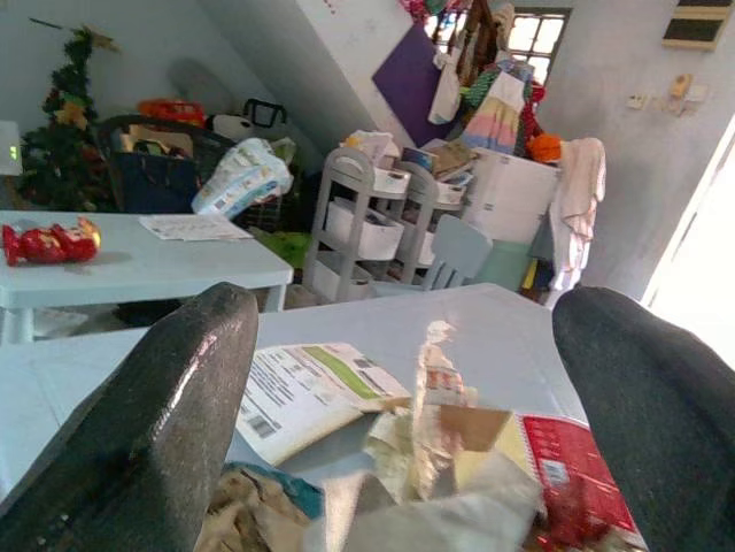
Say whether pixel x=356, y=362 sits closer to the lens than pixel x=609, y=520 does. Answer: No
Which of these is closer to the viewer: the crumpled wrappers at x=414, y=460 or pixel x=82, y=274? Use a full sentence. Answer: Of the crumpled wrappers at x=414, y=460 and pixel x=82, y=274, the one in front from the camera's view is the crumpled wrappers at x=414, y=460.
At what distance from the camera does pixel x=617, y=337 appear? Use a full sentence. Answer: Pixel x=617, y=337 appears at a camera distance of 80 mm.
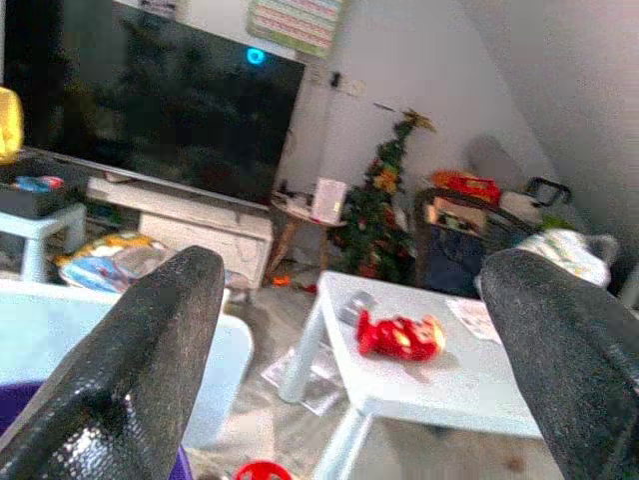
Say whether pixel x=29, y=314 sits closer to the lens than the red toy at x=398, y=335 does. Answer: Yes
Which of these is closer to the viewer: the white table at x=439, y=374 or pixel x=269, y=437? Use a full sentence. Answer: Of the white table at x=439, y=374 and pixel x=269, y=437, the one in front from the camera's view is the white table at x=439, y=374.
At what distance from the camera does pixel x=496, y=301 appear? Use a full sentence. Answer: Pixel x=496, y=301 appears at a camera distance of 95 mm.
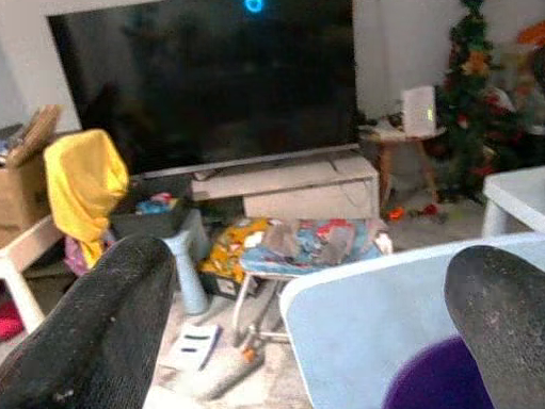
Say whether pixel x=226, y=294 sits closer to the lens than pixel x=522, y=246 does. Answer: No
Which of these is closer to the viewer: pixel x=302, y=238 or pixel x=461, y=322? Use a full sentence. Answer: Of pixel x=302, y=238 and pixel x=461, y=322, the one in front from the camera's view is pixel x=461, y=322.
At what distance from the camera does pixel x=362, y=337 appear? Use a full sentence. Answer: Pixel x=362, y=337 appears at a camera distance of 482 mm.
